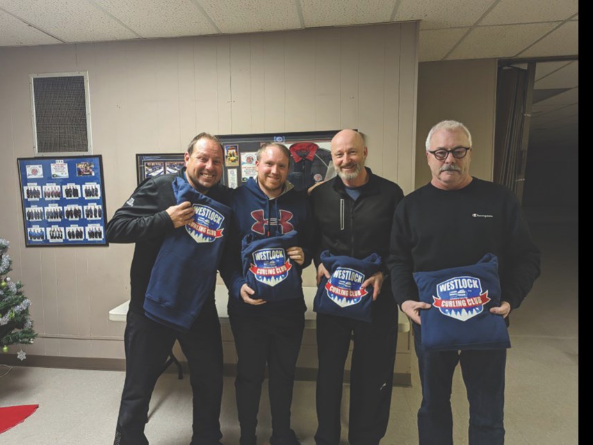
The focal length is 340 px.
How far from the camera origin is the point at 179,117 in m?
2.83

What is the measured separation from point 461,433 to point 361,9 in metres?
2.92

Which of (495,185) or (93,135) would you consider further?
(93,135)

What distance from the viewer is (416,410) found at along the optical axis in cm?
248

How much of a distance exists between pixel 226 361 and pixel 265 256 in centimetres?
168

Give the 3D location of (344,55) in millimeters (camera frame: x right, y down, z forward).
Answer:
(371, -1299, 2674)

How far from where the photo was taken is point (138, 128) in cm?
286

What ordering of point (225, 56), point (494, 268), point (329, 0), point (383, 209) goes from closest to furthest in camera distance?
point (494, 268) → point (383, 209) → point (329, 0) → point (225, 56)

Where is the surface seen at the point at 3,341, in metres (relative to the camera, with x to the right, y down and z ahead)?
(-2.30, 0.94, 2.58)

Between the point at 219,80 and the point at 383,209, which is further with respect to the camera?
the point at 219,80

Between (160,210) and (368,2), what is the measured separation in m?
1.93

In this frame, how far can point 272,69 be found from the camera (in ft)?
8.99

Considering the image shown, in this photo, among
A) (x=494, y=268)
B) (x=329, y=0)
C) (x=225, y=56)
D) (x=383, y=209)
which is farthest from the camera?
(x=225, y=56)

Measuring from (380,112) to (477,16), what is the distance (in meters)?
0.95

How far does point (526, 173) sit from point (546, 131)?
997 cm

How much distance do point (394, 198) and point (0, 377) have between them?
358 centimetres

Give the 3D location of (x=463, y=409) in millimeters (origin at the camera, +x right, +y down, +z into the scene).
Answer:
(1199, 1346, 2504)

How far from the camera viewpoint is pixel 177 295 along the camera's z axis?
1752 millimetres

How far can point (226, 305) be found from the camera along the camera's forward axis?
2.43 metres

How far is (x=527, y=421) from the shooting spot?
2.37m

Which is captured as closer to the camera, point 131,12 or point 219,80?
point 131,12

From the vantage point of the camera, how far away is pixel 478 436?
1.62 m

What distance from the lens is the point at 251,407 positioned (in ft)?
6.31
